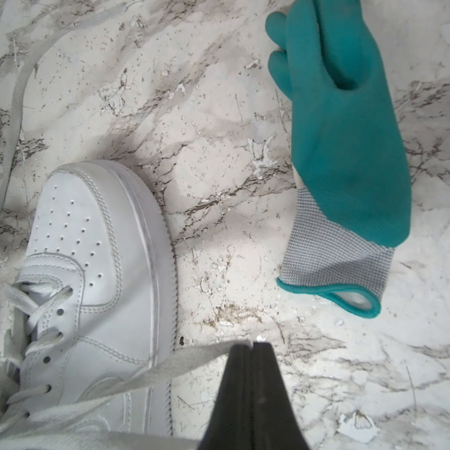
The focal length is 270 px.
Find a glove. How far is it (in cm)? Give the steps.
Position in the image: (343, 137)
Edge pixels: (291, 147), (403, 142)
Size in pixels = √((403 − 291)² + (147 − 142)²) = 112 px
True size ≈ 6.0 cm
Depth = focal length × true size / size in pixels = 270 × 6.0 / 112 = 14.5 cm
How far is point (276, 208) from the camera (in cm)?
19.4
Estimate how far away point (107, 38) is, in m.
0.24
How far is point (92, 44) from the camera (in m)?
0.24
